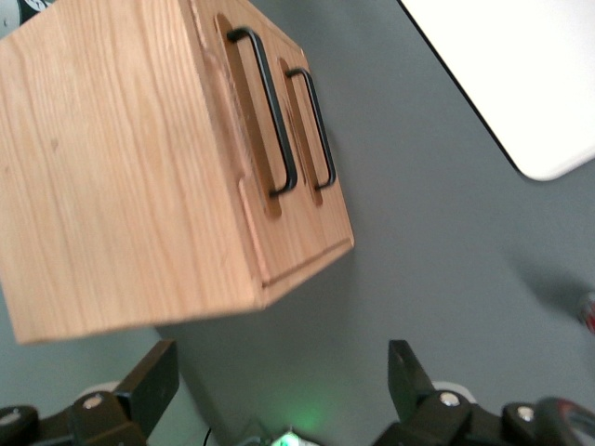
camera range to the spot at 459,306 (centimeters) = 55.5
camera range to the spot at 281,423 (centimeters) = 71.7
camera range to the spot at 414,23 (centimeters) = 52.9
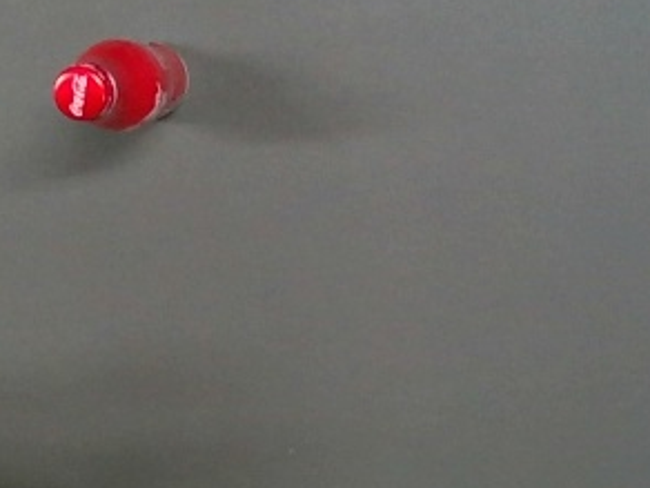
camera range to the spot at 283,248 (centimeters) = 62.0
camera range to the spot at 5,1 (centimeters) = 57.1
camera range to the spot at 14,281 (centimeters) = 61.6
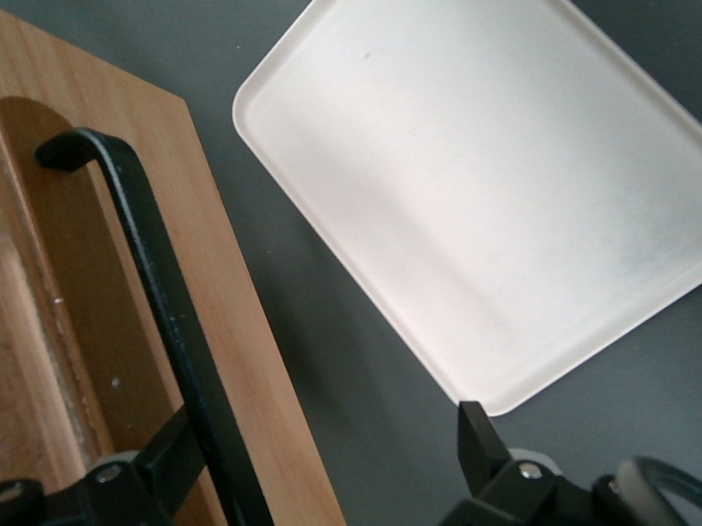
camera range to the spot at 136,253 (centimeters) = 12.5
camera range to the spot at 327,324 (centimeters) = 40.3
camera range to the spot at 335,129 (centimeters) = 38.2
